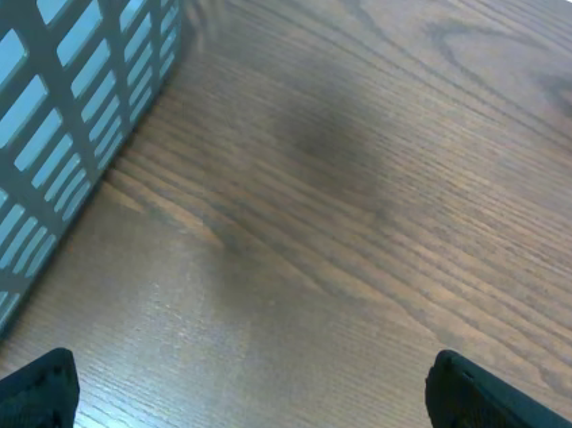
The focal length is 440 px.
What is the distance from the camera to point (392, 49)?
384 mm

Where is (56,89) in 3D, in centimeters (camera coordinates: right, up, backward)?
(-8.3, 4.5, -15.2)

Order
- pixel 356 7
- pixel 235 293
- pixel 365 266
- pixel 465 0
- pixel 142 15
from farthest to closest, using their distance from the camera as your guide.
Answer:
pixel 465 0 → pixel 356 7 → pixel 365 266 → pixel 235 293 → pixel 142 15

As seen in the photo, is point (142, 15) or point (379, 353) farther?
point (379, 353)

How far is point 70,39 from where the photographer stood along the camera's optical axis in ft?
0.480

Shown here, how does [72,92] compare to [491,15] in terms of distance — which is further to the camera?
[491,15]

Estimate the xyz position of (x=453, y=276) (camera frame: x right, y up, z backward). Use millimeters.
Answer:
(122, -46, -333)

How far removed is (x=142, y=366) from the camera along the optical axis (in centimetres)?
27.3

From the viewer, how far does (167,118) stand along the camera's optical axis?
0.324m

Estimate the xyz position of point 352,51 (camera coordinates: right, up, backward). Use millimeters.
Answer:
(55, 136, -375)

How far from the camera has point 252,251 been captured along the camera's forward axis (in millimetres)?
308

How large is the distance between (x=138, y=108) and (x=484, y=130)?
278 mm

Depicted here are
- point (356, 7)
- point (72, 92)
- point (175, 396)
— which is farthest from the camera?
point (356, 7)

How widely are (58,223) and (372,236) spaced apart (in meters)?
0.212

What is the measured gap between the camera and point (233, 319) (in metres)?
0.293

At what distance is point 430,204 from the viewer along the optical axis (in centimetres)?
34.7

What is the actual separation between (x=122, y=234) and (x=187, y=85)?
12.6cm

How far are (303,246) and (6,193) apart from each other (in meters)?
0.202

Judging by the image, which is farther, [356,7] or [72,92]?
[356,7]

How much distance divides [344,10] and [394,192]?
169mm

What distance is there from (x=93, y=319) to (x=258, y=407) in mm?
121

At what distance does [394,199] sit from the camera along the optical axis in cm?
34.2

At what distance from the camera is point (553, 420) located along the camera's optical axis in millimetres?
68
